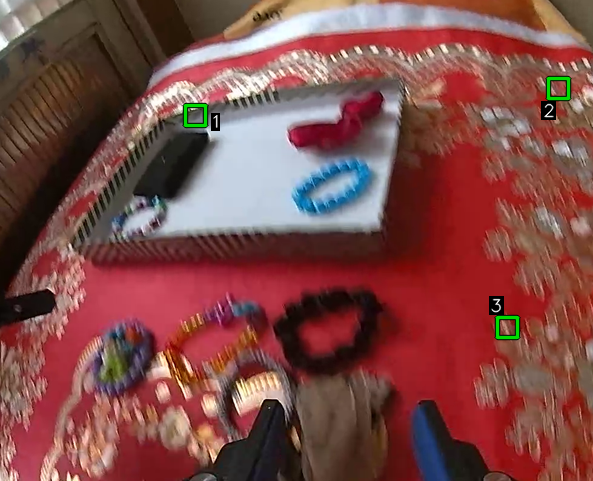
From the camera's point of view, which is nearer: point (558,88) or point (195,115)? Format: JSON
{"estimate": "point (558,88)"}
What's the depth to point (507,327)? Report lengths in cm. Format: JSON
{"estimate_cm": 19.9}
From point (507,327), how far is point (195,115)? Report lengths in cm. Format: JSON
{"estimate_cm": 45.0}
